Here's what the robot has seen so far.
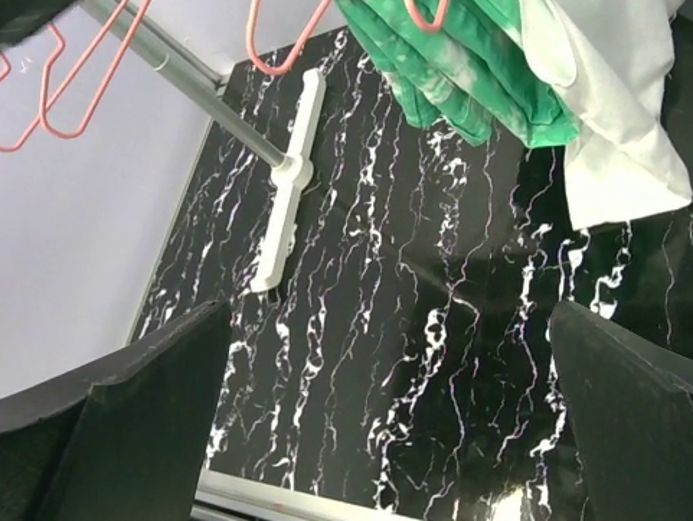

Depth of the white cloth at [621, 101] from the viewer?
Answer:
40 cm
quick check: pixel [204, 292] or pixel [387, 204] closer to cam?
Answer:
Pixel [387, 204]
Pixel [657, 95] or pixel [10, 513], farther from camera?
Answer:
Pixel [657, 95]
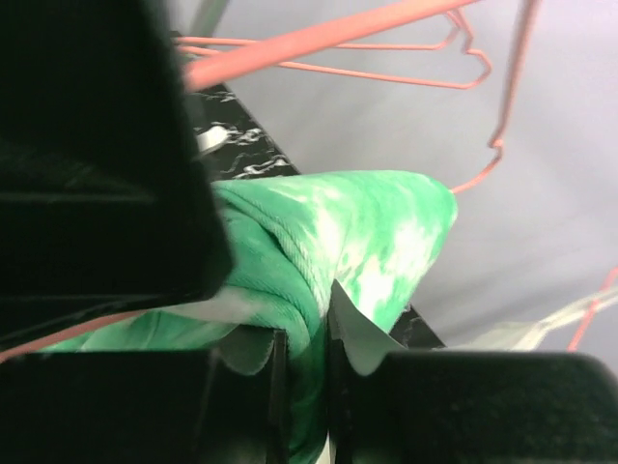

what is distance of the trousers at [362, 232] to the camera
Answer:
17 cm
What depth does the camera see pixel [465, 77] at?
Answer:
52 cm
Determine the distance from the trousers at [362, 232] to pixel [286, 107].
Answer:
60 cm
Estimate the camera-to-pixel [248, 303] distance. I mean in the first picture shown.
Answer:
78 cm
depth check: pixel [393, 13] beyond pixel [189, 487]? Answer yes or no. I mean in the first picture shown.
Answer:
Yes
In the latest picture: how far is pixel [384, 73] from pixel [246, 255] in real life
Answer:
55 cm
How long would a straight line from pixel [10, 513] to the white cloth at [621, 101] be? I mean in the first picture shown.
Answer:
44 cm
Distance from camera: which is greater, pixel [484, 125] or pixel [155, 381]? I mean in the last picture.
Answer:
Pixel [484, 125]
